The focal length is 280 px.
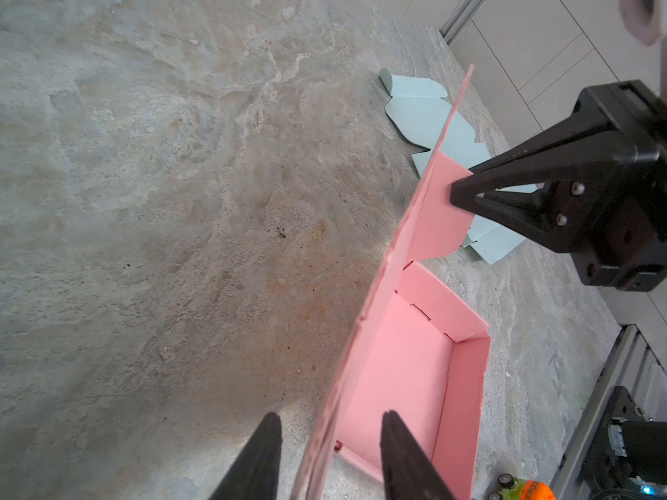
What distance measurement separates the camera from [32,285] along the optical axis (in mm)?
157

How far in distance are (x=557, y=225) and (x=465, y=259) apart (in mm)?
207

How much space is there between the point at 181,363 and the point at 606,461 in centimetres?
48.8

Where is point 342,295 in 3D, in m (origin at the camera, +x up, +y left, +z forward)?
(-0.041, -0.008, 0.255)

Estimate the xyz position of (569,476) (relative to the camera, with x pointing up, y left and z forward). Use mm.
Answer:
(-237, -264, 301)

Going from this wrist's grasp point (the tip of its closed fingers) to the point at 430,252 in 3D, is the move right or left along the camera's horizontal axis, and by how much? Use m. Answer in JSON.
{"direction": "right", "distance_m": 0.079}

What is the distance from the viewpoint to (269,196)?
10.30 inches

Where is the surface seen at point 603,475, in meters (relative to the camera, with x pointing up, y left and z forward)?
(-0.246, -0.316, 0.315)

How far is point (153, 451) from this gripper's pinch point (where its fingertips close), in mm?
127

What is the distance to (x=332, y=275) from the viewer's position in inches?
10.17

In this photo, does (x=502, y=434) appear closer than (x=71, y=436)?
No

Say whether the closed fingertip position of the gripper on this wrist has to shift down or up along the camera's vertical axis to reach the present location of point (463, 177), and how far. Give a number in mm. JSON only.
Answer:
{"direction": "up", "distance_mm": 99}

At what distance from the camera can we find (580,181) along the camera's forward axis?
15.0 centimetres

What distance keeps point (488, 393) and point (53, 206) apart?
1.323 ft

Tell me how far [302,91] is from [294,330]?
271mm

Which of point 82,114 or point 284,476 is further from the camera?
point 82,114

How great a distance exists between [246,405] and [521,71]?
2.625 ft

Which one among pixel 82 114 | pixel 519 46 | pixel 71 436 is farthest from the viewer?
pixel 519 46

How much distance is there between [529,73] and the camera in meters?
0.627

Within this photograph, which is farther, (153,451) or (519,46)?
(519,46)

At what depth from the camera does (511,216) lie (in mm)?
183

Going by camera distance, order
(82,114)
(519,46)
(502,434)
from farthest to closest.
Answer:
(519,46) → (502,434) → (82,114)

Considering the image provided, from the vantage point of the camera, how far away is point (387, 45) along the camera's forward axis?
518 mm

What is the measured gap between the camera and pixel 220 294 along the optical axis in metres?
0.204

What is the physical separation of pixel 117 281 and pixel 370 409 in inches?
7.98

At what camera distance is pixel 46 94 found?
20.4cm

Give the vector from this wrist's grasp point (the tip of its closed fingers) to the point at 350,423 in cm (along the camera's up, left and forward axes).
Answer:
(-7.0, -1.5, 11.9)
